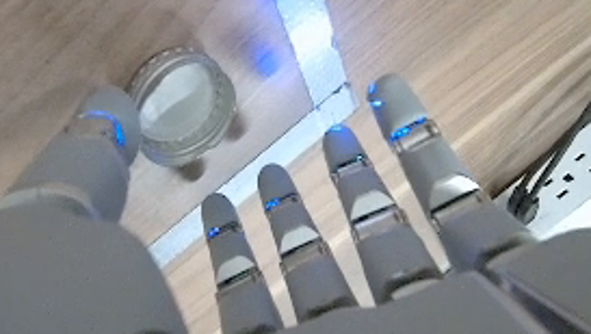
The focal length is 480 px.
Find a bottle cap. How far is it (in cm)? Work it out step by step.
Pixel: (185, 103)
Edge pixels: (174, 48), (194, 159)
Apparent size = √((194 - 174)² + (159 - 48)²) = 113 px
True size ≈ 4.0 cm
Depth = focal length × true size / apparent size = 480 × 4.0 / 113 = 17.0 cm
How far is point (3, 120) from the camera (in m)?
0.152
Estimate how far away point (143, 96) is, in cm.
16.0
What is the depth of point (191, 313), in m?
0.276
